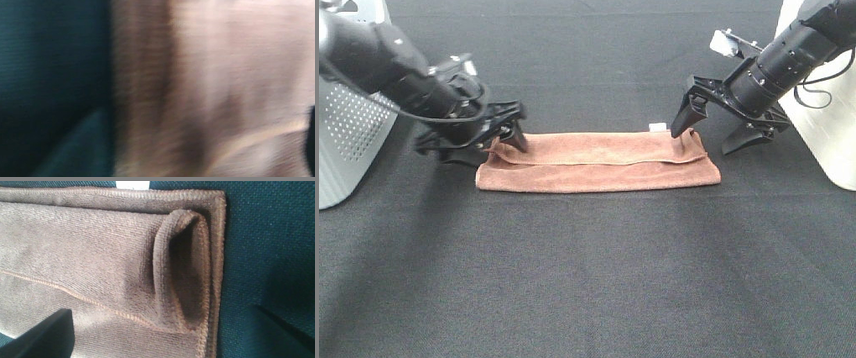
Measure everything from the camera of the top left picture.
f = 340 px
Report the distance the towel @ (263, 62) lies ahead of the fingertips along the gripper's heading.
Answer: I'd say 1.2in.
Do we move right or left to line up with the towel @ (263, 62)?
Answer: Right for the towel @ (263, 62).
